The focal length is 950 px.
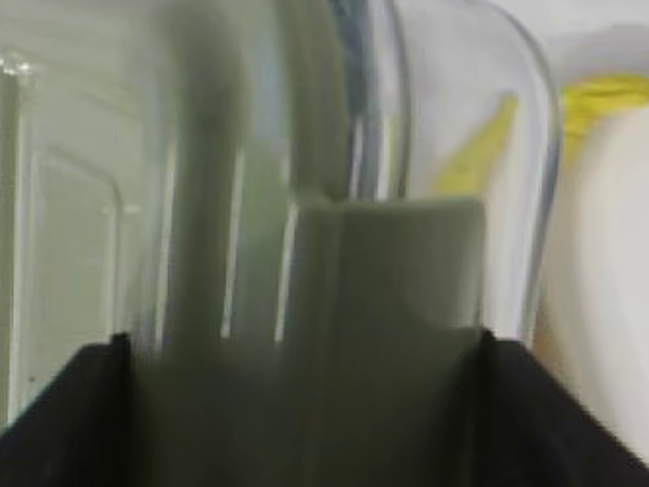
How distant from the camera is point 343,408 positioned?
0.344 feet

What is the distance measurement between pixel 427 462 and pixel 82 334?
58 millimetres

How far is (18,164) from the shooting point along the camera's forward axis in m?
0.160

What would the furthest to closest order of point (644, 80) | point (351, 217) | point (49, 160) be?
point (644, 80), point (49, 160), point (351, 217)

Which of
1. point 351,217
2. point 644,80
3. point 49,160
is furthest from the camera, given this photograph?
point 644,80

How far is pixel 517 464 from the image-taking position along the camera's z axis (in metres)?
0.095

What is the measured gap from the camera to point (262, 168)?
0.104 meters

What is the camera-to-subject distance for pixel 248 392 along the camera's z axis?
10.4cm

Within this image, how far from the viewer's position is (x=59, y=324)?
0.149m

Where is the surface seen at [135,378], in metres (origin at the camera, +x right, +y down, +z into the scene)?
(-0.022, 0.016, 0.113)

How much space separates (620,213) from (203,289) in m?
0.244

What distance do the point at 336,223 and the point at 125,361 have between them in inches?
1.19

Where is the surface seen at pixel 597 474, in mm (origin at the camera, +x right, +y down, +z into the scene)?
(24, 20, 87)

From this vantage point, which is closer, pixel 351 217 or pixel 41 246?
pixel 351 217

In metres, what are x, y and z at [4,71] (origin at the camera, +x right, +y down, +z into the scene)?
(-0.053, -0.028, 0.155)

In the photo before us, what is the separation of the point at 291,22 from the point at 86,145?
48 mm

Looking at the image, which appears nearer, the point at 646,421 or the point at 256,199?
the point at 256,199

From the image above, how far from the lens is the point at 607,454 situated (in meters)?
0.090

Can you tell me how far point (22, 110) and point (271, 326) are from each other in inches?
2.97

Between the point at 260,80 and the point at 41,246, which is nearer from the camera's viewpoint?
the point at 260,80

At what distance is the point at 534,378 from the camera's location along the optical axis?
104mm

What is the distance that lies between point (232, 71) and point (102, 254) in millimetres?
42

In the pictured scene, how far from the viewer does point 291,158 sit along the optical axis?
10.2 cm
